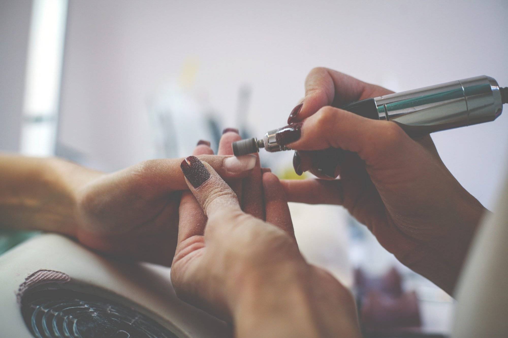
- the metal nail drill handle located at column 417, row 109 longest dimension (cm): 15.5
- grip width for the metal nail drill handle located at column 417, row 109 (cm): 2.4
- measured depth of the metal nail drill handle located at column 417, row 109 (cm): 20.5
